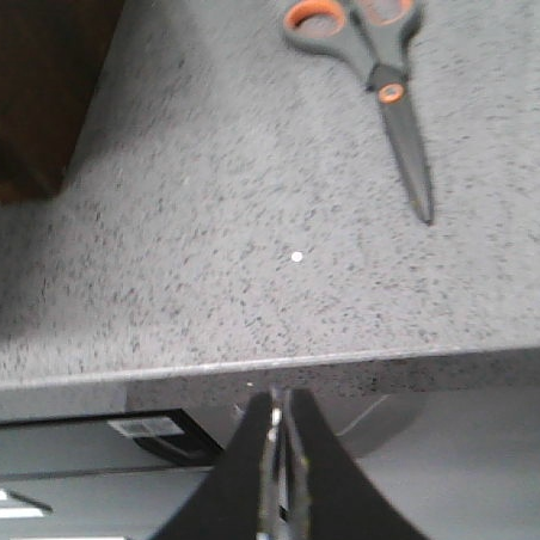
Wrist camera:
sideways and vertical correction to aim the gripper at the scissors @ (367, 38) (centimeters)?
5.2 cm right, 7.9 cm up
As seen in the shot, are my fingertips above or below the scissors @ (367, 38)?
below
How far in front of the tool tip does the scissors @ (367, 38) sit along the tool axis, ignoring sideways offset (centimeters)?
around 25.5 cm
